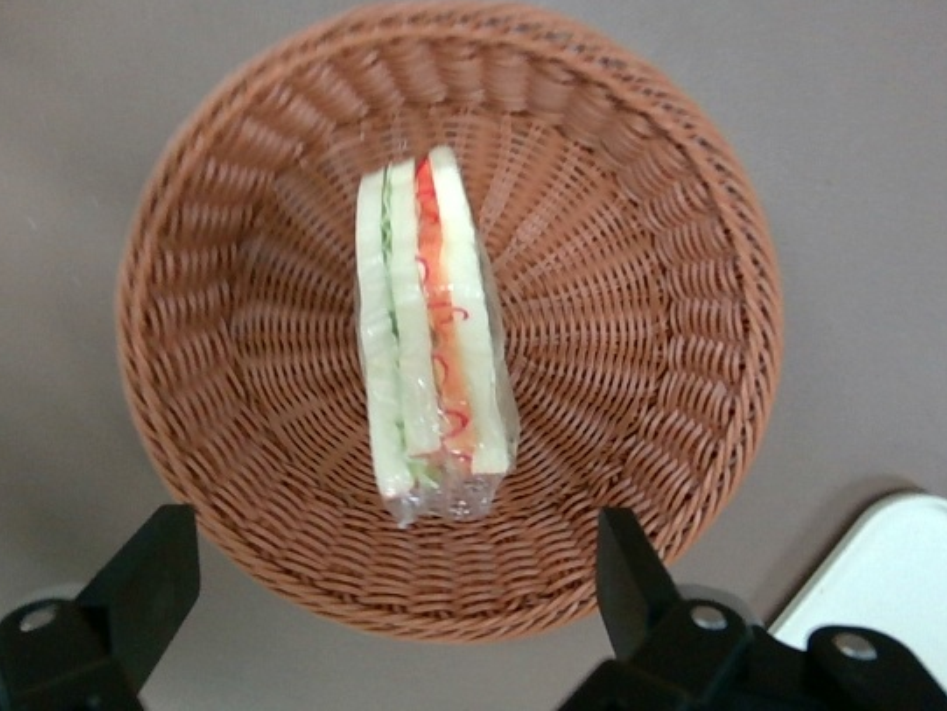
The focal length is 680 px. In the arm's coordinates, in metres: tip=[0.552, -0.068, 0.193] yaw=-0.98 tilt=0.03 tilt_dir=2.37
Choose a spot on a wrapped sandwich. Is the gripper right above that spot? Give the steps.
Wrapped sandwich: pixel (427, 333)
Going straight down, the gripper lands at: (423, 415)
Offset right in the picture: about 0.001 m
Offset up in the picture: about 0.025 m
Picture right, in the arm's axes = (cos(yaw), sin(yaw)) = (cos(-0.98), sin(-0.98)) = (0.557, -0.830)
Picture up, in the arm's axes = (-sin(yaw), cos(yaw)) = (0.830, 0.557)
Move = offset right * picture right + offset up * picture up = 0.001 * (0.557, -0.830) + 0.025 * (0.830, 0.557) = (0.021, 0.013) m
Target = tip + move = (0.552, -0.068) + (0.021, 0.013) = (0.573, -0.055) m
Length of the move = sqrt(0.021^2 + 0.013^2) = 0.025 m
Lined up (within 0.02 m)? 0.025 >= 0.02, so no
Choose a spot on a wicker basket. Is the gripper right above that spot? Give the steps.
Wicker basket: pixel (223, 398)
Going straight down, the gripper lands at: (423, 415)
Offset right in the picture: about -0.109 m
Offset up in the picture: about -0.027 m (measured in the arm's xy plane; from this camera angle, the point appears above the landing spot)
Picture right, in the arm's axes = (cos(yaw), sin(yaw)) = (cos(-0.98), sin(-0.98)) = (0.557, -0.830)
Picture up, in the arm's axes = (-sin(yaw), cos(yaw)) = (0.830, 0.557)
Move = offset right * picture right + offset up * picture up = -0.109 * (0.557, -0.830) + (-0.027) * (0.830, 0.557) = (-0.083, 0.075) m
Target = tip + move = (0.552, -0.068) + (-0.083, 0.075) = (0.469, 0.007) m
Length of the move = sqrt((-0.083)^2 + 0.075^2) = 0.112 m
Lined up (within 0.02 m)? 0.112 >= 0.02, so no
